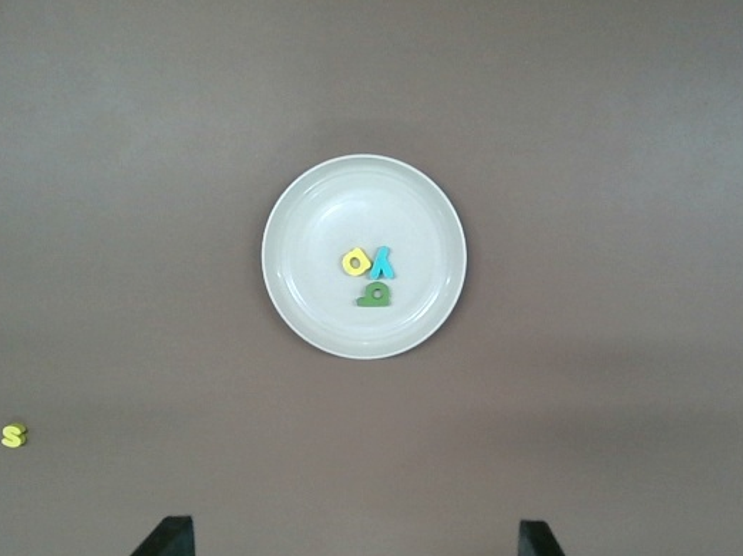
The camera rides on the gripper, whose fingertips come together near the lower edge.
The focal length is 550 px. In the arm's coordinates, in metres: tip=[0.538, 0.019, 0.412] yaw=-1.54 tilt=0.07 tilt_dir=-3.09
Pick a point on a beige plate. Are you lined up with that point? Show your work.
Beige plate: pixel (318, 222)
Where the gripper would land: (382, 318)
Gap right in the image ~ -0.062 m
Gap up in the image ~ 0.097 m
Image right, in the arm's axes = (cos(yaw), sin(yaw)) = (cos(-1.54), sin(-1.54)) = (0.031, -1.000)
Image up, in the arm's axes = (-sin(yaw), cos(yaw)) = (1.000, 0.031)
Move = gap right * image right + gap up * image up = -0.062 * (0.031, -1.000) + 0.097 * (1.000, 0.031) = (0.095, 0.065) m
Target = tip + move = (0.538, 0.019) + (0.095, 0.065) = (0.633, 0.084) m
Distance to move = sqrt(0.095**2 + 0.065**2) = 0.115 m
Lined up (within 0.02 m)? 0.115 >= 0.02, so no
